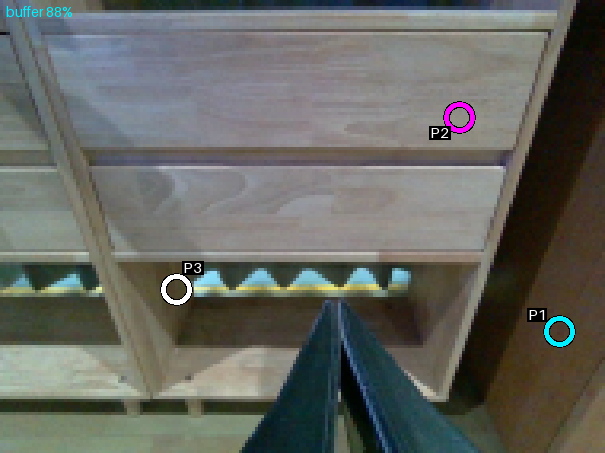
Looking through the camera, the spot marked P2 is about 17.4 inches away.
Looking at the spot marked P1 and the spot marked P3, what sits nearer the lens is the spot marked P1.
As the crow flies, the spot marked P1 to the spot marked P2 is 15.6 inches.
